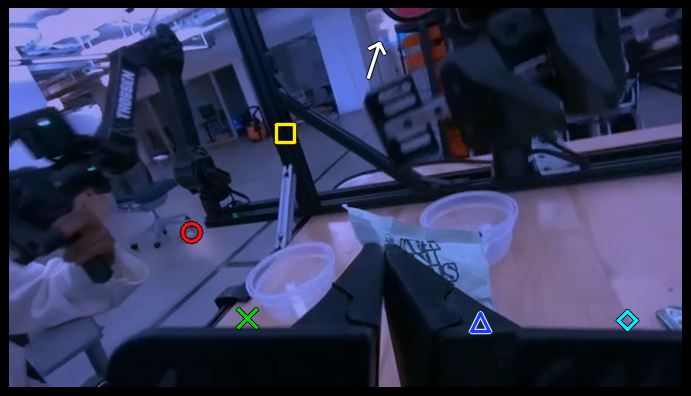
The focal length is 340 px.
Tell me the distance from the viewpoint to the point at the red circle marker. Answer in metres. 3.522 meters
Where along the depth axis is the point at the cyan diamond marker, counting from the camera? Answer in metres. 0.262 meters
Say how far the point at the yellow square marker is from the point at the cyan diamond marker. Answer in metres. 0.510 meters
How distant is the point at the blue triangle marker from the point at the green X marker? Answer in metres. 0.401 meters
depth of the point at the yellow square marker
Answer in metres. 0.593 meters
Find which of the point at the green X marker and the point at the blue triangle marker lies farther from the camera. the point at the green X marker
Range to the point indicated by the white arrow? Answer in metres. 4.653 meters
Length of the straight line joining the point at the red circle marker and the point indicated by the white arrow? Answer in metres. 3.430 meters
